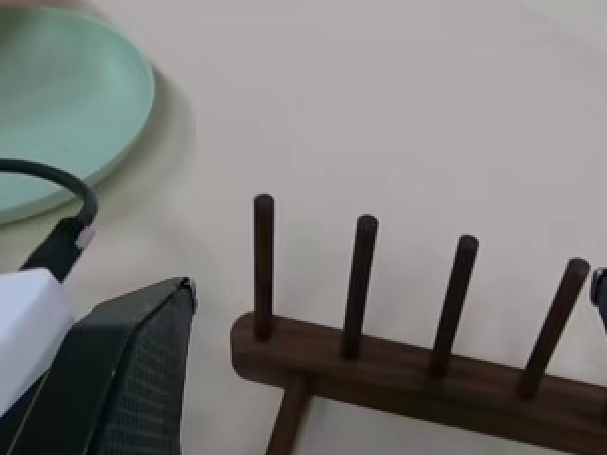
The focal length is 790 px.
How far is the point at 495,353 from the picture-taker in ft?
1.143

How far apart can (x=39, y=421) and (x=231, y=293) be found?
0.296 m

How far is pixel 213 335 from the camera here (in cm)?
34.9

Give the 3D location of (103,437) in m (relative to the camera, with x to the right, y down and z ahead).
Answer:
(-0.017, 0.018, 0.068)

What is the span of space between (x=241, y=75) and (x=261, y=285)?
198mm

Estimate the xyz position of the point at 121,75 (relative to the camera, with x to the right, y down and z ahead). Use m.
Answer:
(-0.105, -0.088, 0.460)

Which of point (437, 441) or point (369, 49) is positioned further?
point (369, 49)

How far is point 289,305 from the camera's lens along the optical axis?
36.2 centimetres

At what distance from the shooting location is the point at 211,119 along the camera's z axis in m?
0.453

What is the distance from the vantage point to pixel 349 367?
1.049 ft

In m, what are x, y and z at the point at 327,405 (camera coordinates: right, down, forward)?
(0.010, 0.074, 0.328)

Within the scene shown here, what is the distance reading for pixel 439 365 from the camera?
314 mm

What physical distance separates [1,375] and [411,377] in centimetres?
17.0

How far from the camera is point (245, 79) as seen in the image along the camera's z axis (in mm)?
481

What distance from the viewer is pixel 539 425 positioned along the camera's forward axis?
1.010 feet

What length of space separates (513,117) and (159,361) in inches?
16.44

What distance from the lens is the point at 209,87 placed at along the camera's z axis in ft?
1.556

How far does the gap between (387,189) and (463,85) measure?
11.4 cm

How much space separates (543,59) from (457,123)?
0.101 metres
